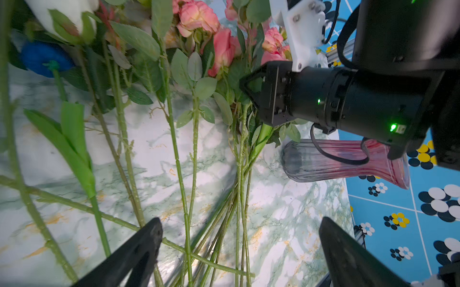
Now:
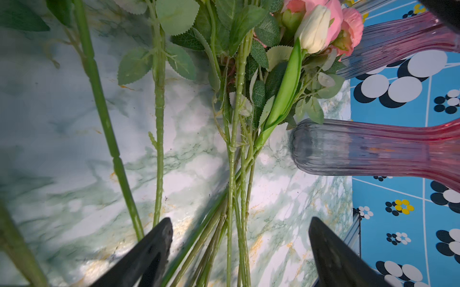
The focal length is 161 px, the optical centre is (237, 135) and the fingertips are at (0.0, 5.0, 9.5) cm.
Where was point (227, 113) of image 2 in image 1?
[235, 137]
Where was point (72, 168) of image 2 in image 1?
[154, 164]
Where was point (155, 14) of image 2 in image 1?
[195, 93]
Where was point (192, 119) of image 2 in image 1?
[211, 140]
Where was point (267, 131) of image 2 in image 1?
[258, 146]
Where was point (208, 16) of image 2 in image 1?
[224, 83]
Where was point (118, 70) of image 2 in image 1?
[177, 121]
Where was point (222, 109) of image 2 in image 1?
[233, 135]
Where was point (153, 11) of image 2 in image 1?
[194, 92]
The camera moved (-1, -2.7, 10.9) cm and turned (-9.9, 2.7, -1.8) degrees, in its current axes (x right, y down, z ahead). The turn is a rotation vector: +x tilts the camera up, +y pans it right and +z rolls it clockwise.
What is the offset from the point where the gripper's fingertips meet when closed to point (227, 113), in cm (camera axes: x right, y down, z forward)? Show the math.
In image 1: (235, 137)
Lens distortion: small
Without the rotation = (235, 137) rotated by (9.9, -2.7, 1.8) degrees = (228, 109)
Parallax in y = 109 − 113 = -4 px, too small to triangulate
Depth ≈ 16.7 cm
Right of the camera ≈ -1.0 cm
Down from the camera ≈ -2.1 cm
Offset = (right, down, depth) − fingertips = (-1.0, -2.1, 16.7) − (0.0, 5.0, 9.5) = (-1.0, -7.1, 7.2) cm
Is that point where the fingertips would close? no
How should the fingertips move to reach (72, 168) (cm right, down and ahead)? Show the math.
In image 1: (154, 164)
Lens distortion: small
Without the rotation = (154, 164) rotated by (9.9, -2.7, 1.8) degrees = (145, 133)
Parallax in x = 145 − 72 = 73 px
Pixels from centre = 145 − 237 = -92 px
Depth = (focal length × move right − pixels from centre × move ahead) ÷ parallax = (161 × (-1) − (-92) × 10.9) ÷ 73 = (-161 − (-1002.8)) ÷ 73 = 841.8 ÷ 73 = 11.5 cm
Right of the camera ≈ -11.8 cm
Down from the camera ≈ 2.2 cm
Offset = (right, down, depth) − fingertips = (-11.8, 2.2, 11.5) − (0.0, 5.0, 9.5) = (-11.8, -2.8, 2.0) cm
Is that point where the fingertips would close? no
